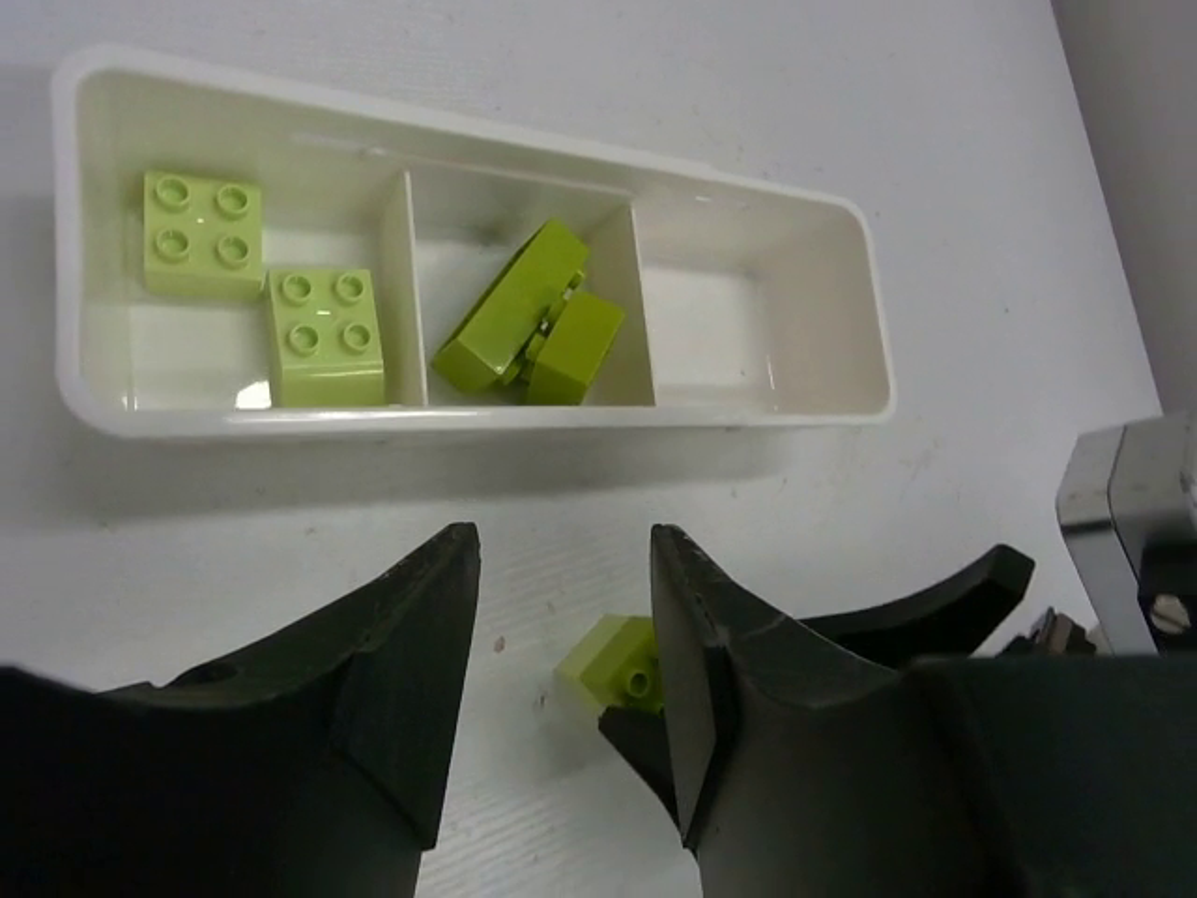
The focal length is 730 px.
<question>If the robot grabbed the small green brick @ (567, 360) when it meant to grab the lime-green lego @ (201, 232), did it err to the right or left?</question>
<answer>right</answer>
<question>If I tell a helper to swap the small green brick @ (567, 360) with the lime-green lego @ (201, 232), in which direction would they carry the small green brick @ (567, 360) across the image, left or right?</question>
<answer>left</answer>
